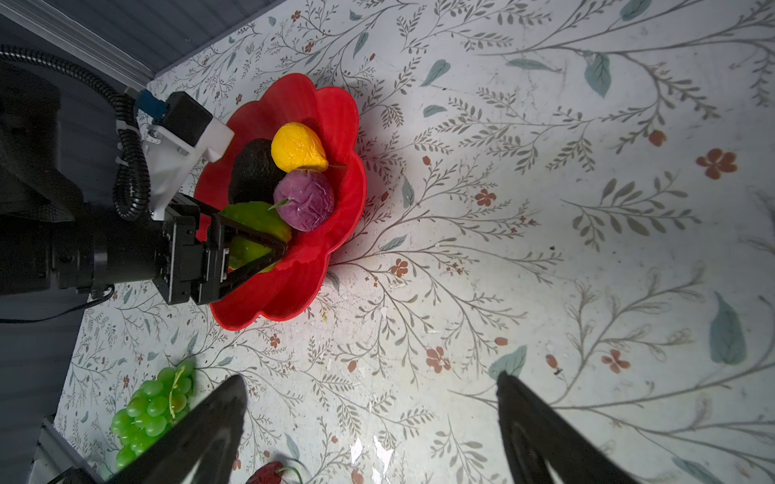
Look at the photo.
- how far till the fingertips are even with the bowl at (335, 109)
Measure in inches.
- 9.2 in
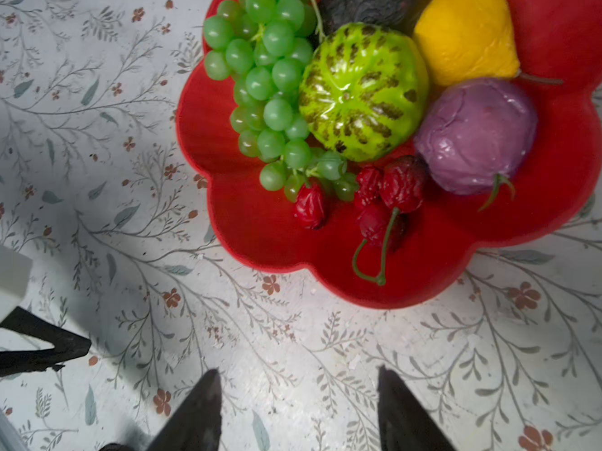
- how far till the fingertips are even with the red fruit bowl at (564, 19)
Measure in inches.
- 5.1 in
